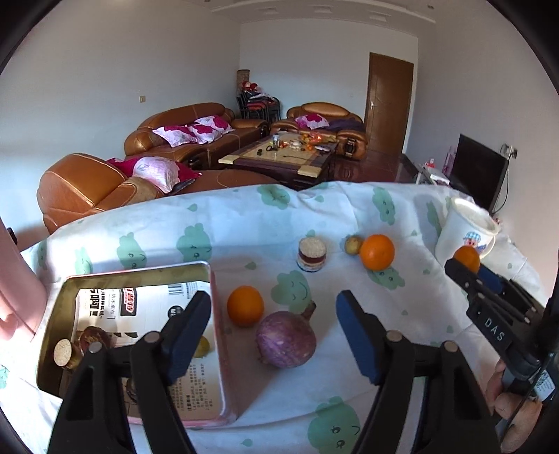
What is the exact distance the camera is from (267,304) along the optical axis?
221mm

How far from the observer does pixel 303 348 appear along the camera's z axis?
0.137 m

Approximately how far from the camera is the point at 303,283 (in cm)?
24.4

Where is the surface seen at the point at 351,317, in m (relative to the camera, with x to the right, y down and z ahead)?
(0.036, 0.036, 0.089)

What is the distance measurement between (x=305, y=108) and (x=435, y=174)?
2661mm

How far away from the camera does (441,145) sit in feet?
6.700

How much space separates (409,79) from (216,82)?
3644mm

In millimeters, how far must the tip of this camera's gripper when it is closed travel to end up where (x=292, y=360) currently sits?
55

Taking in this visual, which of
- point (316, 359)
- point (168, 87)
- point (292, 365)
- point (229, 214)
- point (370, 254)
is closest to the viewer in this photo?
point (292, 365)

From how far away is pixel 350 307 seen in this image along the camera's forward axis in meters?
0.091

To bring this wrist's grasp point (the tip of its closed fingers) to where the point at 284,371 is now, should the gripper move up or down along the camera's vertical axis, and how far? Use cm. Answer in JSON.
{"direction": "down", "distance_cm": 8.2}

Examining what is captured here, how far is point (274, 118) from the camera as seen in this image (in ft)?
11.933

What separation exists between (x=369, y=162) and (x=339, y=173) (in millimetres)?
998

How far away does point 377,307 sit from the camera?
0.213 meters

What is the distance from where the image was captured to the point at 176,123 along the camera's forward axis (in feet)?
7.228

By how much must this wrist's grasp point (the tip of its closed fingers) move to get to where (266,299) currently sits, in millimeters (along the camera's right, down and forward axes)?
(-7, 31, 96)

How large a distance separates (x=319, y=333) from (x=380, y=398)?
15.9cm

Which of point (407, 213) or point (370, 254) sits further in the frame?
point (407, 213)

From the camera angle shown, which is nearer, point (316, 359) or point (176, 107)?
point (316, 359)

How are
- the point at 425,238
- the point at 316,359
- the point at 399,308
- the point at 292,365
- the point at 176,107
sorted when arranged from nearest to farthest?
the point at 292,365, the point at 316,359, the point at 399,308, the point at 425,238, the point at 176,107

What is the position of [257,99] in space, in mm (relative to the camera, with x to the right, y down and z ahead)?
(-292, -2561, 3322)

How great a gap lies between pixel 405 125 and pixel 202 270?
4.635 m

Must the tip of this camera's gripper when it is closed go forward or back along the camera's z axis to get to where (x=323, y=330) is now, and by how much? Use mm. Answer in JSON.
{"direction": "forward", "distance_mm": 65}

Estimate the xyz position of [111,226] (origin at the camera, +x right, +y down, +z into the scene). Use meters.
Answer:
(-0.224, -0.017, 0.234)

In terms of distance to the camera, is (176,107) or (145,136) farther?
(176,107)

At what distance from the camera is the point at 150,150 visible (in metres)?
1.876

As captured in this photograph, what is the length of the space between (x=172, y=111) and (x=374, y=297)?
3.001 m
